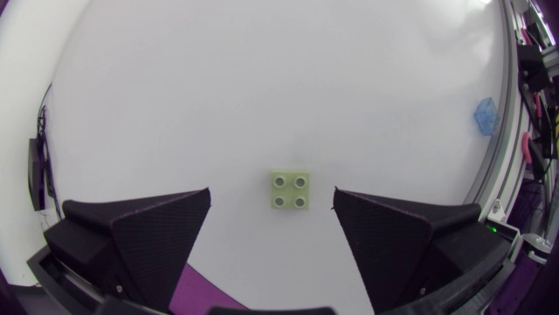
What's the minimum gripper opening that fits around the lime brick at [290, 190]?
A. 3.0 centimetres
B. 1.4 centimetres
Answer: A
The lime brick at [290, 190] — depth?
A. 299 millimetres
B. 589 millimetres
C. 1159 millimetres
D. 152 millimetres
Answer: D
